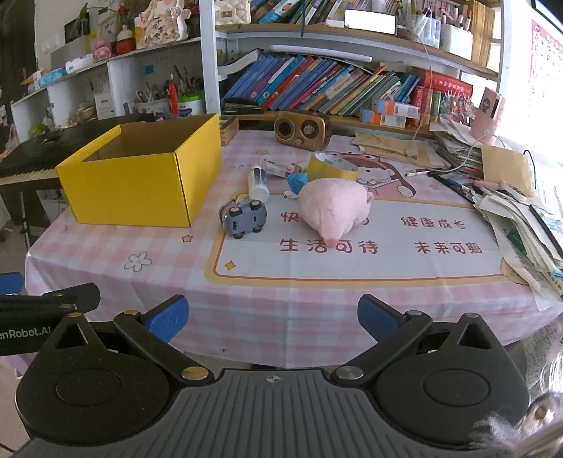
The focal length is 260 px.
depth of pixel (254, 115)
Give it in inches. Roughly is fine.
29
What's the distance from my viewpoint to pixel (462, 219), in inches? Roughly is fine.
15
Pixel (95, 137) — depth, in inches? Roughly is fine.
26
From the camera's viewpoint, is pixel (316, 329) closer in than pixel (135, 60)?
yes
depth of pixel (436, 273)
Give it in inches. Roughly is fine.
12
Between pixel (316, 329) and pixel (135, 60), what's the distance, in inches? Roughly is fine.
44
